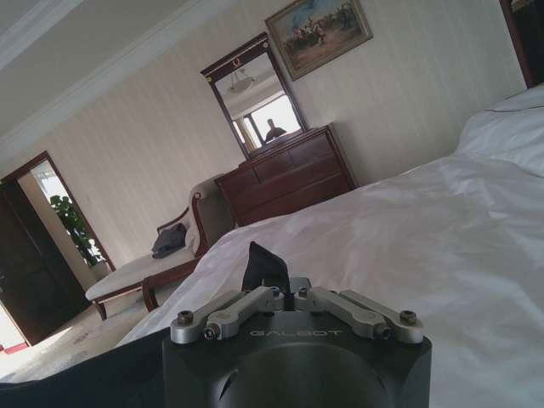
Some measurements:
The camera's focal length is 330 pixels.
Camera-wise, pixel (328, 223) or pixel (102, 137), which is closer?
Pixel (328, 223)
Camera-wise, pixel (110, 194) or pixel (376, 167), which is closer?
Pixel (376, 167)
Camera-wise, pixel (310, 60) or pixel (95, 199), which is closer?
Pixel (310, 60)
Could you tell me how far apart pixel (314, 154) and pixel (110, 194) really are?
2.59 m
